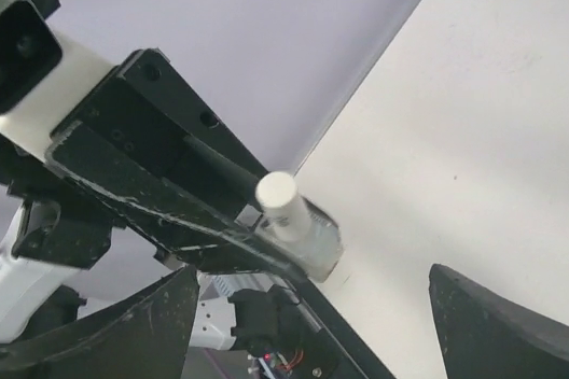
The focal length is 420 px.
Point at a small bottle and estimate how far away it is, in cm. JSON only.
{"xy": [295, 226], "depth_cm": 17.0}
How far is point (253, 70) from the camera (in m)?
0.764
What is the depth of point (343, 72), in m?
0.872
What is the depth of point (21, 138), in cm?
18.5
